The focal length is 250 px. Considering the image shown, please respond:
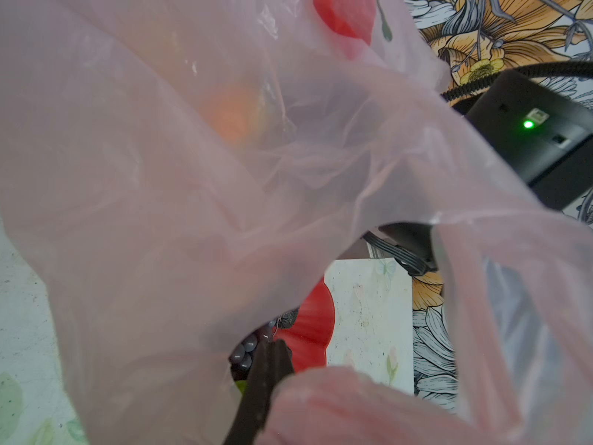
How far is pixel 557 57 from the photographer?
50.2 cm

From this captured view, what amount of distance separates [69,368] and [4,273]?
85 millimetres

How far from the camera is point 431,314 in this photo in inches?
29.58

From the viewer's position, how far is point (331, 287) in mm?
452

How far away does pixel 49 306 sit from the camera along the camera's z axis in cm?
18.6

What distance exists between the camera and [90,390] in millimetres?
185

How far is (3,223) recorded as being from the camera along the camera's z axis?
171 millimetres

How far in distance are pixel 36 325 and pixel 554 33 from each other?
81.2 centimetres

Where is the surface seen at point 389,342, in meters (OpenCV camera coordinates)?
(0.205, 0.252, 0.587)

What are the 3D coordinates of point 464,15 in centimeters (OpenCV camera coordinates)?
(29.1, -33.9, 45.3)

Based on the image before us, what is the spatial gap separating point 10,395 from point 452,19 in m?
0.725

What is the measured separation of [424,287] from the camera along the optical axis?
77.8 cm

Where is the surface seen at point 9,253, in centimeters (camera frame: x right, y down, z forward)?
(-22.0, 2.2, 17.2)

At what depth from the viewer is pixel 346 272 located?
48.9cm

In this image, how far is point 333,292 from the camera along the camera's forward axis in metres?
0.452

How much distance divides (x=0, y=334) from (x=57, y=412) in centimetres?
7.2
